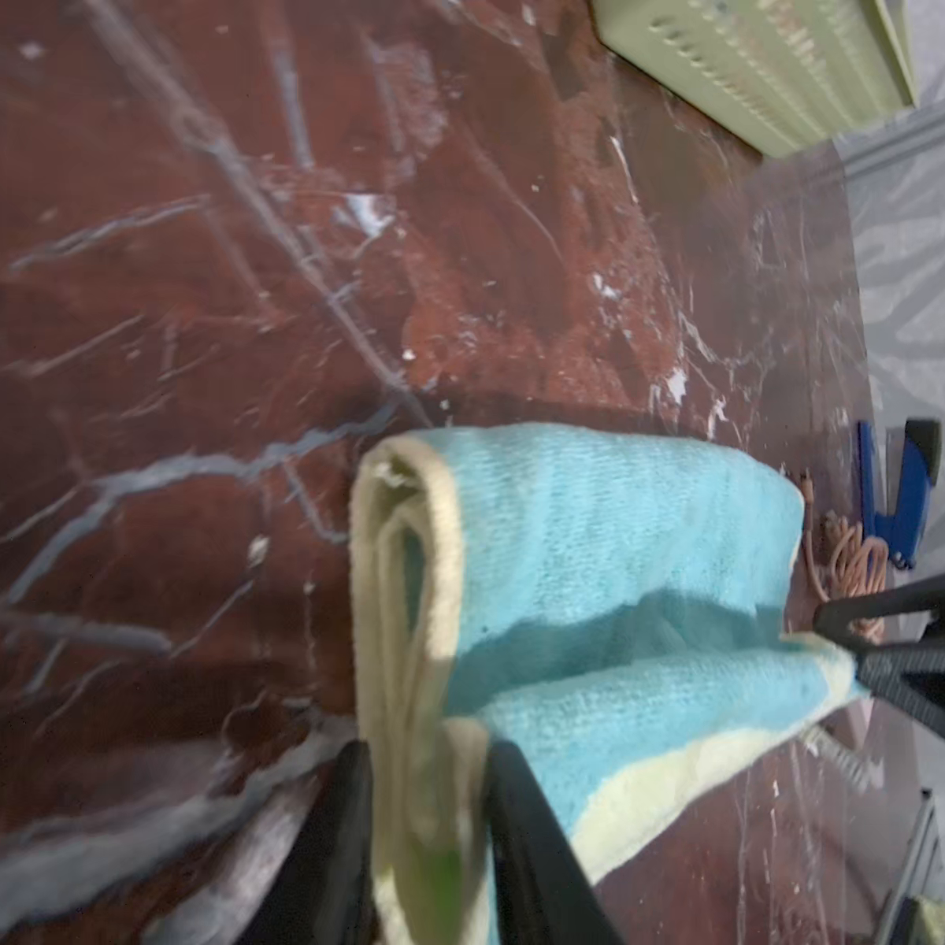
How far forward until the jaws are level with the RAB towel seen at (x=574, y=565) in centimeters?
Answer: Around 5.2 centimetres
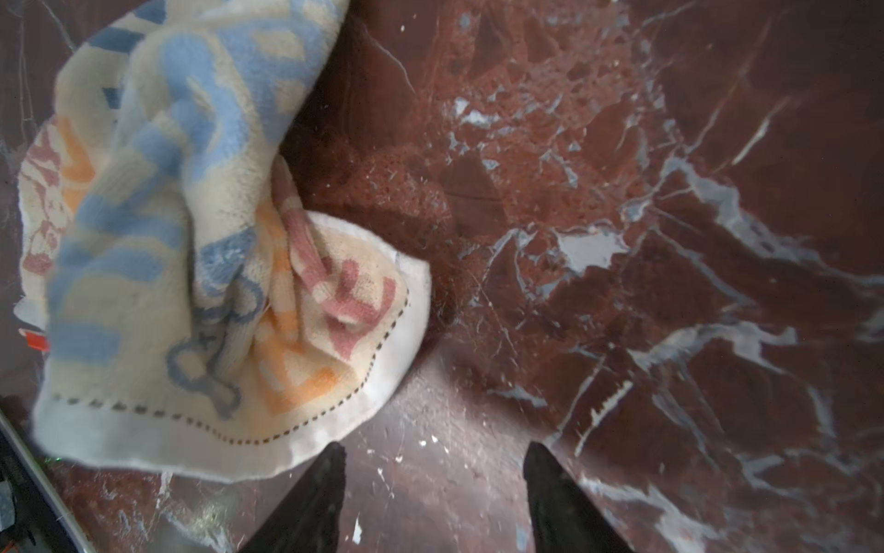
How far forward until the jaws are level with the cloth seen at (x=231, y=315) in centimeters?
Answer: Around 5.2 centimetres
